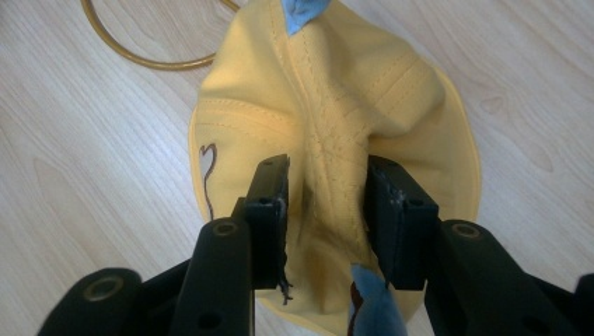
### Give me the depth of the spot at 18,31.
0.238 m.

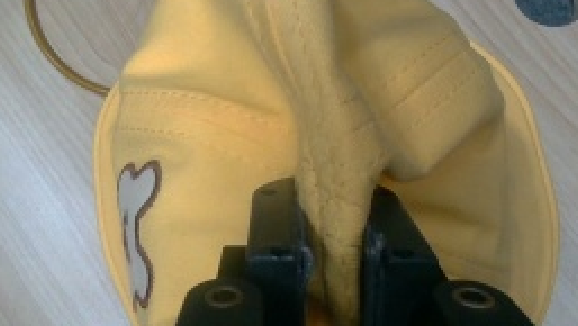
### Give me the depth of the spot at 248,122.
0.123 m.

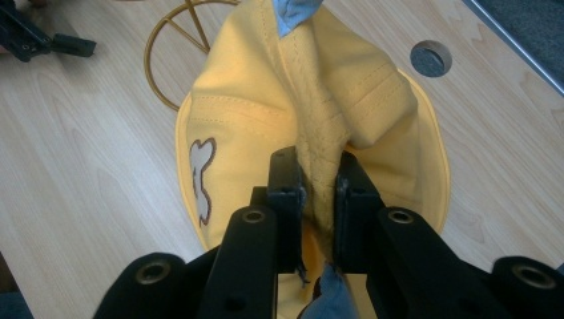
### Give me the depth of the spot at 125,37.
0.359 m.

